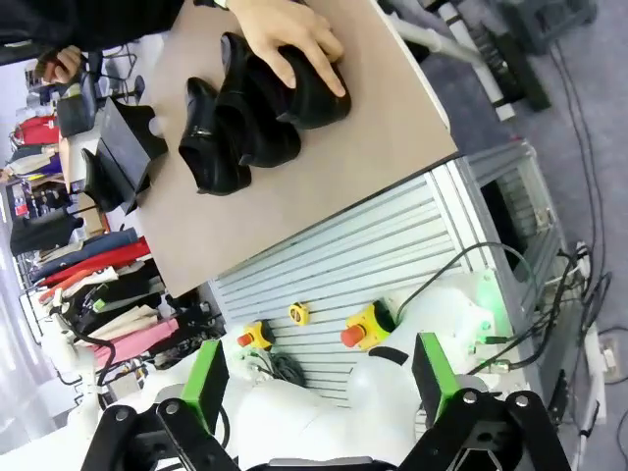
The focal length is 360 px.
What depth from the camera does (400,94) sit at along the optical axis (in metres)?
0.406

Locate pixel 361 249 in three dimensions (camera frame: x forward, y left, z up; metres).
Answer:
(0.725, -0.100, -0.016)

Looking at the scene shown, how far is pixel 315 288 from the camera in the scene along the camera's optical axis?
0.877 metres

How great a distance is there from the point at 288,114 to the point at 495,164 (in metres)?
0.567

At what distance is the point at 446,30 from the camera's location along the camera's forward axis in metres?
1.069

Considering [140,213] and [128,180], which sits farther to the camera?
[140,213]

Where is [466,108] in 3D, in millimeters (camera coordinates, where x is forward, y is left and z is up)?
(1151, -560, 486)

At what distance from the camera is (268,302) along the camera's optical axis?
105.6 cm

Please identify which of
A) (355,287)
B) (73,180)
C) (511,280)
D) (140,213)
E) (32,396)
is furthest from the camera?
(32,396)

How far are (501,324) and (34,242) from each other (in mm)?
2369

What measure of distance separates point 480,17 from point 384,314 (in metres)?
1.037

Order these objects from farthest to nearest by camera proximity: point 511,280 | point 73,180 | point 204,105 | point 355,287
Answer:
point 73,180 → point 355,287 → point 204,105 → point 511,280

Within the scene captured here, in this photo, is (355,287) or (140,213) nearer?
(355,287)

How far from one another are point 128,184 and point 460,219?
0.991 meters

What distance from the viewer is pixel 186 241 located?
100.0 cm

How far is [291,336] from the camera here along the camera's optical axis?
1029mm

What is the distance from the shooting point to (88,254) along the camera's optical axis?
183.1cm

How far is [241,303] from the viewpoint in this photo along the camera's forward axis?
118.4 centimetres

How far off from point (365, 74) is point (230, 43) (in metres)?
0.247

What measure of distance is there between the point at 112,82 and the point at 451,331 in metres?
4.164

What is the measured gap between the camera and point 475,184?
52.9 cm

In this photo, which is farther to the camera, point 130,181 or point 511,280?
point 130,181

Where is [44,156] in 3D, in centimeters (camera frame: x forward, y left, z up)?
(359.0, 347.6, 110.7)
